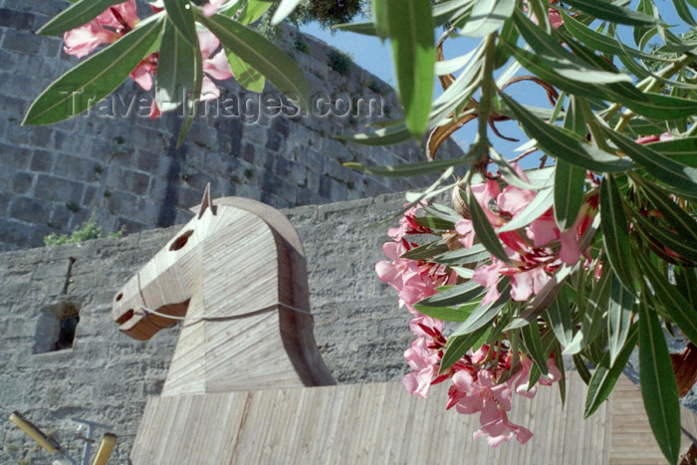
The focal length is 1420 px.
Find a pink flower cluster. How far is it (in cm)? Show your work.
Pixel: (433, 343)
Endpoints: (389, 231), (521, 442)
Span in the image = √((521 − 389)² + (442 − 231)²) = 249 px
Physical span ≈ 20.9 cm
Distance from the camera = focal length × physical span / span in the image = 1420 × 20.9 / 249 = 119.2 cm
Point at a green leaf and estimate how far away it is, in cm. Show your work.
Pixel: (93, 78)
Endpoints: (23, 124), (161, 27)
Span in the image = √((161 − 23)² + (124 − 27)²) = 169 px
Physical span ≈ 11.9 cm
Distance from the camera = focal length × physical span / span in the image = 1420 × 11.9 / 169 = 100.0 cm
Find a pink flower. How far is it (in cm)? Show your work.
Pixel: (212, 65)
Endpoints: (209, 31), (214, 98)
Span in the image = √((214 − 209)² + (98 − 31)²) = 67 px
Physical span ≈ 5.0 cm
Distance from the camera = focal length × physical span / span in the image = 1420 × 5.0 / 67 = 106.0 cm
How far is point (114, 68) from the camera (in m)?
1.003
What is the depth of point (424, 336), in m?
1.220
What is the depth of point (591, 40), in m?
1.076
